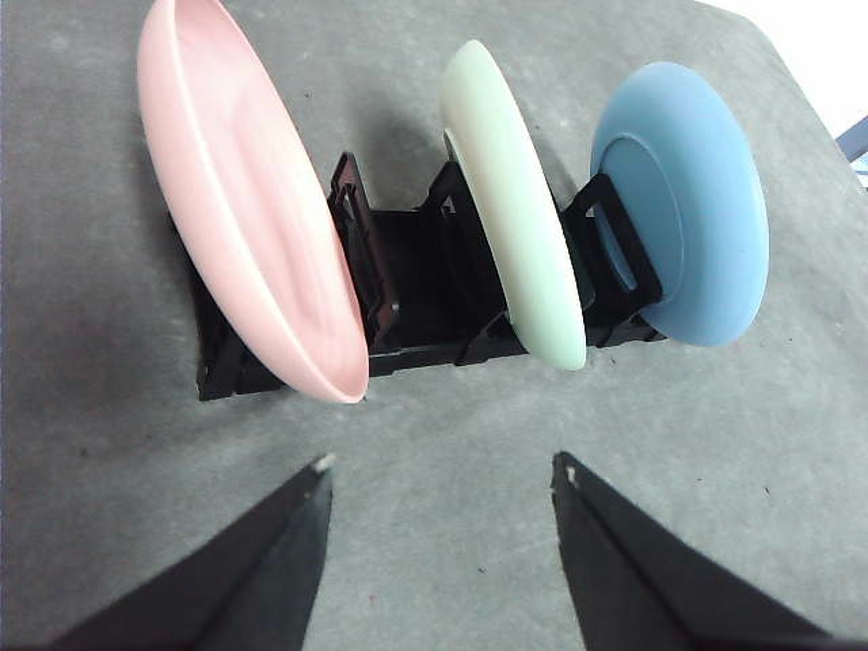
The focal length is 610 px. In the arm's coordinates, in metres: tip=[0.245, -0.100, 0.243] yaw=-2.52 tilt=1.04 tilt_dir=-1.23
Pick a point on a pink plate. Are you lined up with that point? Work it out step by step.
Pink plate: at (251, 202)
Going straight down, the gripper lands at: (249, 642)
Error right in the image ~ -0.047 m
Error up in the image ~ 0.182 m
Image right, in the arm's axes = (cos(yaw), sin(yaw)) = (cos(-2.52), sin(-2.52)) = (-0.813, -0.582)
Image up, in the arm's axes = (-sin(yaw), cos(yaw)) = (0.582, -0.813)
Move = error right * image right + error up * image up = -0.047 * (-0.813, -0.582) + 0.182 * (0.582, -0.813) = (0.144, -0.121) m
New position = tip + move = (0.245, -0.100) + (0.144, -0.121) = (0.389, -0.221) m
Distance to move = sqrt(0.144**2 + (-0.121)**2) = 0.188 m
Lined up (within 0.02 m)? 0.188 >= 0.02, so no
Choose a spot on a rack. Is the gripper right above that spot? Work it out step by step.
Rack: at (419, 290)
Going straight down, the gripper lands at: (249, 642)
Error right in the image ~ 0.071 m
Error up in the image ~ 0.212 m
Image right, in the arm's axes = (cos(yaw), sin(yaw)) = (cos(-2.52), sin(-2.52)) = (-0.813, -0.582)
Image up, in the arm's axes = (-sin(yaw), cos(yaw)) = (0.582, -0.813)
Move = error right * image right + error up * image up = 0.071 * (-0.813, -0.582) + 0.212 * (0.582, -0.813) = (0.066, -0.214) m
New position = tip + move = (0.245, -0.100) + (0.066, -0.214) = (0.311, -0.314) m
Distance to move = sqrt(0.066**2 + (-0.214)**2) = 0.224 m
Lined up (within 0.02 m)? 0.224 >= 0.02, so no
